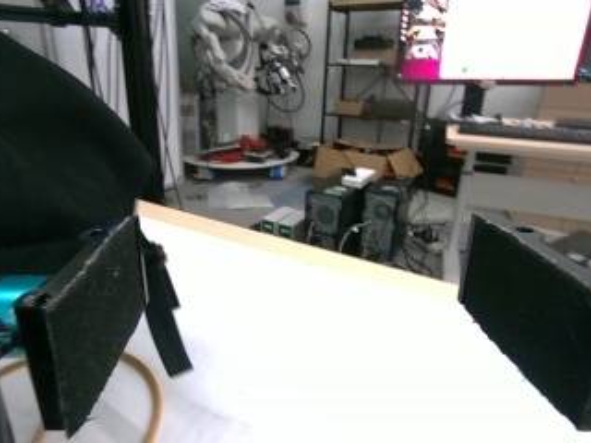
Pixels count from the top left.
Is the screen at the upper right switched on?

Yes, it's lit up.

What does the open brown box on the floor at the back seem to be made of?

Cardboard

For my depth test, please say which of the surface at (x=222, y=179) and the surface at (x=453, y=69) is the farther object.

The surface at (x=222, y=179).

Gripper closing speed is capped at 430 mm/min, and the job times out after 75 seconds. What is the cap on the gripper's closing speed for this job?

The gripper's closing speed is capped at 430 mm/min.

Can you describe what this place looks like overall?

It looks like a cluttered workshop or robotics lab, seen across a mostly bare white tabletop between two dark gripper pads. Behind the table are computer towers, cables, an open carton and a tall shelving unit. A white robot with arms stands toward the back, and part of a lit screen shows at the upper right.

